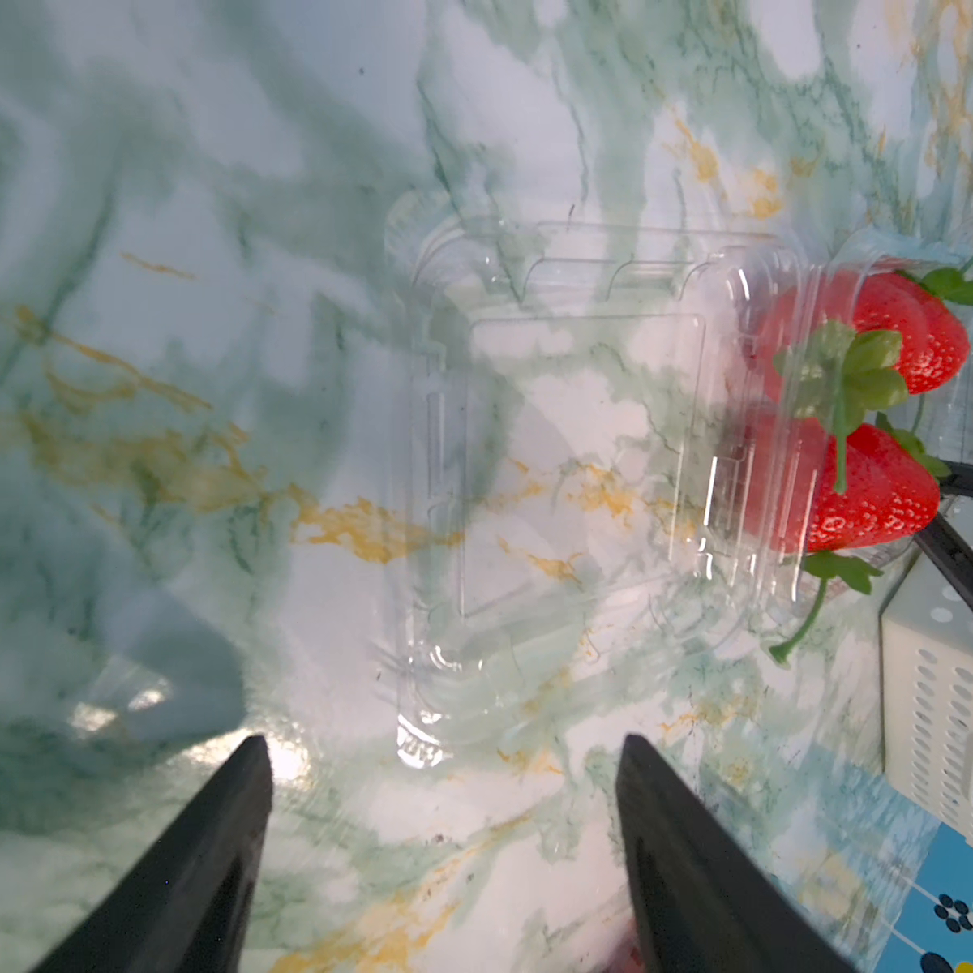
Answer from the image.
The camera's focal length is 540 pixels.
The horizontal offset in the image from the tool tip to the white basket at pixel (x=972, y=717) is 28.7cm to the right.
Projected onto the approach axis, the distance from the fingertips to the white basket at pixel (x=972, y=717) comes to 13.7cm.
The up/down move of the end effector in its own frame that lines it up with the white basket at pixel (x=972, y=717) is 16.0cm down.
